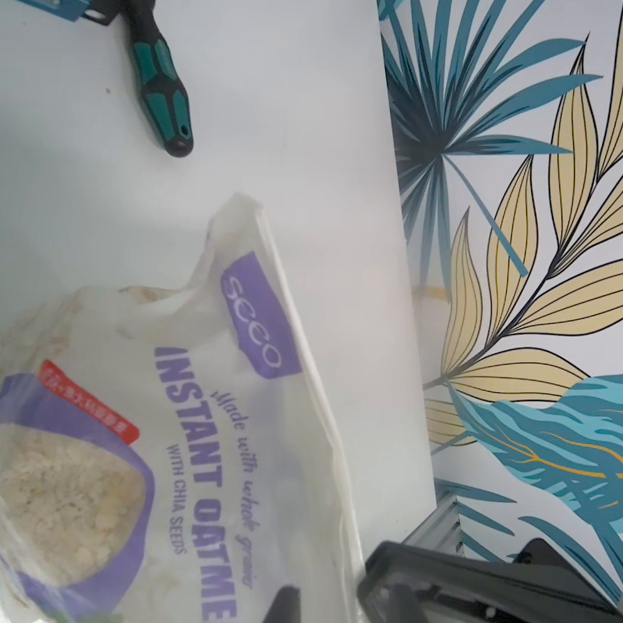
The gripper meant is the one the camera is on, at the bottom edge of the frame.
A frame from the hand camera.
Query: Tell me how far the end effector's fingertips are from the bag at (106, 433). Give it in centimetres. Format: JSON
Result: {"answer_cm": 8.8}
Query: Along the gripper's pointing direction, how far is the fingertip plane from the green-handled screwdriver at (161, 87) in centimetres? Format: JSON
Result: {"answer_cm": 25.9}
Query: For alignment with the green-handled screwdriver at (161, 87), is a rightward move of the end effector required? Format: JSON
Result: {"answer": false}
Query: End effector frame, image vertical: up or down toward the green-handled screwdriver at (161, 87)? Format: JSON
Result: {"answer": "up"}
